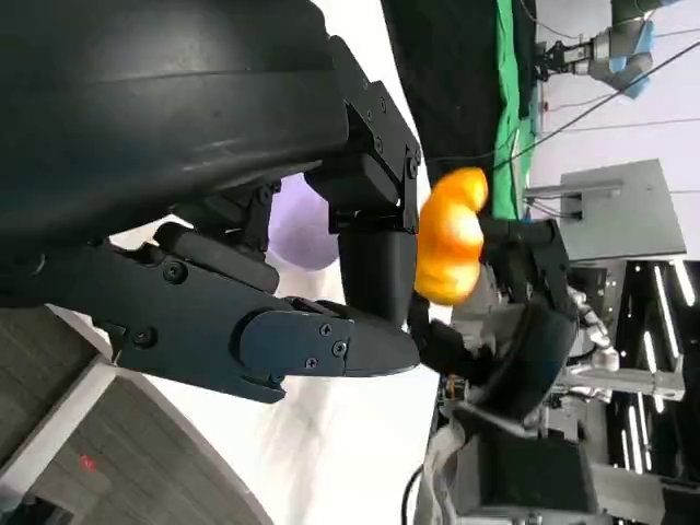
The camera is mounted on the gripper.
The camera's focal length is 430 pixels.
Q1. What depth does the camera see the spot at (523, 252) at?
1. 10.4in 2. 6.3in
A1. 1.

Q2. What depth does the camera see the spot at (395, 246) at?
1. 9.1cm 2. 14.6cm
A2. 2.

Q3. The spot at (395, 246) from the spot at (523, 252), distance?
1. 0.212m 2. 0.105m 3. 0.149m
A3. 3.

